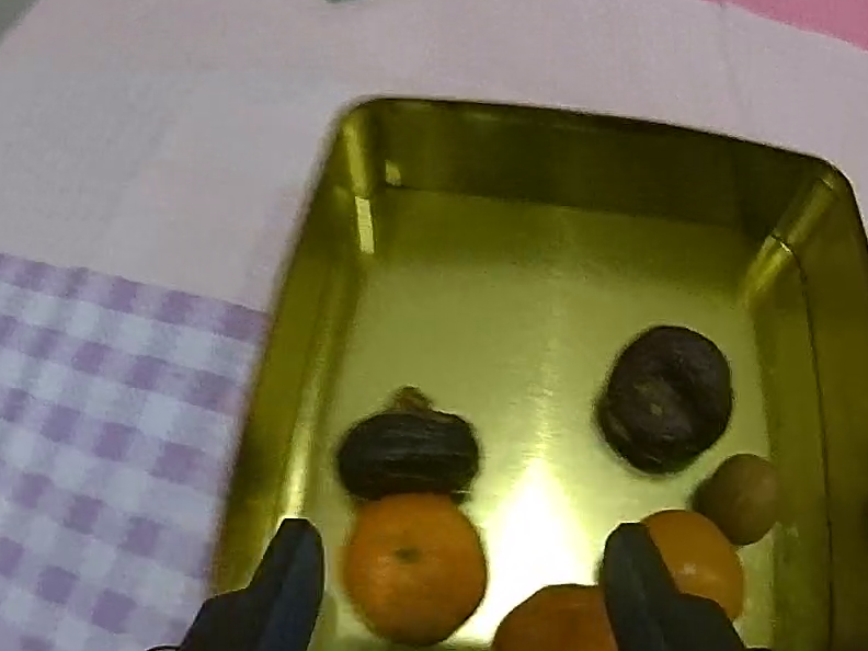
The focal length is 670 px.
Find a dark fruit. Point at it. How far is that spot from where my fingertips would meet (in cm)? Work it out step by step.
Where the fingertips would meet: at (458, 533), depth: about 13.1 cm
Dark fruit: at (665, 404), depth: about 19.0 cm
Ahead = object depth - fingertip depth = 19.0 - 13.1 = 5.9 cm
Right of the fingertips: about 6.0 cm
Down from the fingertips: about -2.1 cm
Distance = sqrt(ahead^2 + right^2 + down^2) = sqrt(5.9^2 + 6.0^2 + (-2.1)^2) = 8.7 cm
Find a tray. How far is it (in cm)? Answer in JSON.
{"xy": [477, 257], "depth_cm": 23.5}
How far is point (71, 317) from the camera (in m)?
0.225
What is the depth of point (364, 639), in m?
0.180
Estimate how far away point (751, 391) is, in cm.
21.5
